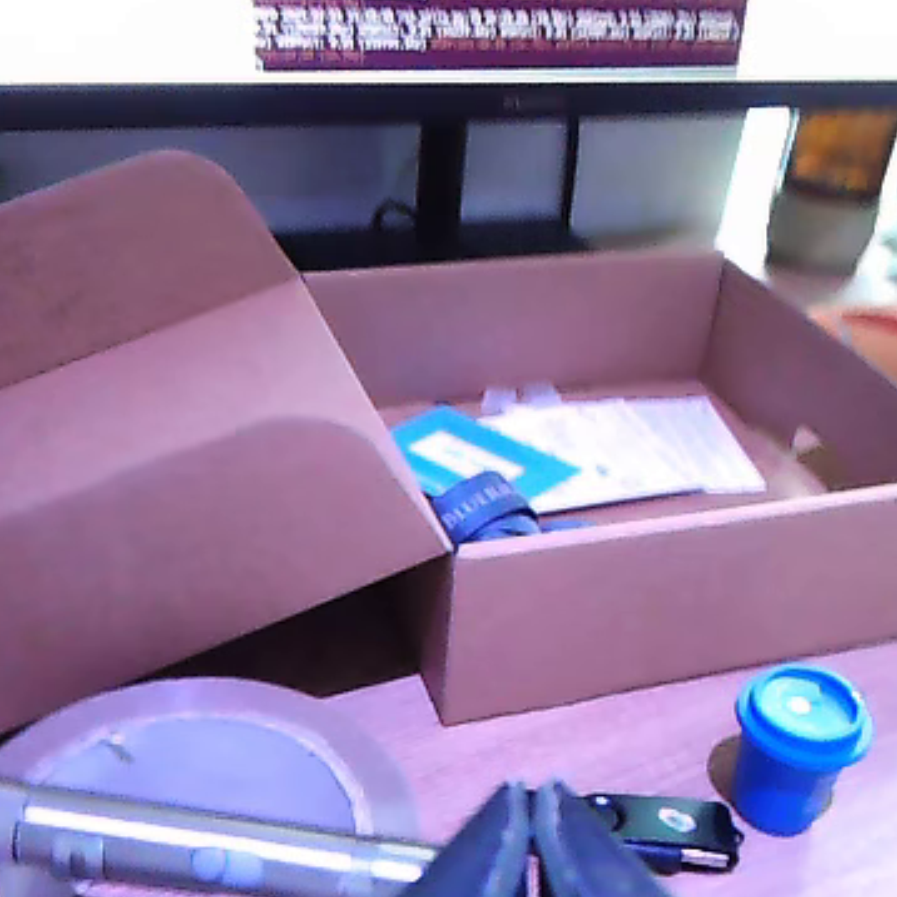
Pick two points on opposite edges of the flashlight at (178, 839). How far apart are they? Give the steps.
Real span ≈ 1.6 cm
Edge pixels: (171, 887), (183, 808)
Span in the image = √((183 - 171)² + (887 - 808)²) = 80 px
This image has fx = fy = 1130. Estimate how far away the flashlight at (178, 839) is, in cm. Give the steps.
Distance from the camera = focal length × real span / span in the image = 1130 × 1.6 / 80 = 22.6 cm
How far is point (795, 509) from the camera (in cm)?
35.2
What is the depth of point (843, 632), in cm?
40.1
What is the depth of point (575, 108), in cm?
54.0
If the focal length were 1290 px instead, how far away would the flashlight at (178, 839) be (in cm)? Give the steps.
Distance from the camera = focal length × real span / span in the image = 1290 × 1.6 / 80 = 25.8 cm
